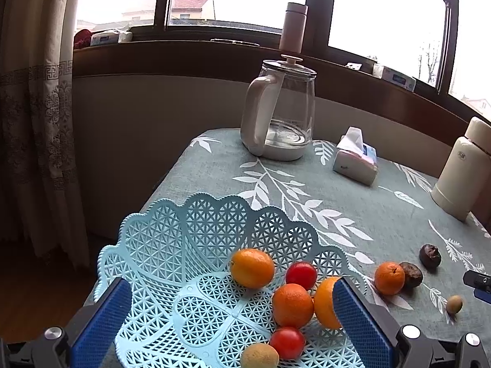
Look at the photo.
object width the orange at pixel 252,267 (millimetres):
41
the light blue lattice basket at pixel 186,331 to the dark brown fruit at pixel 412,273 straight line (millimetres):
269
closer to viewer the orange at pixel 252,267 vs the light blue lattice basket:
light blue lattice basket
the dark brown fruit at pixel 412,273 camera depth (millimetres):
244
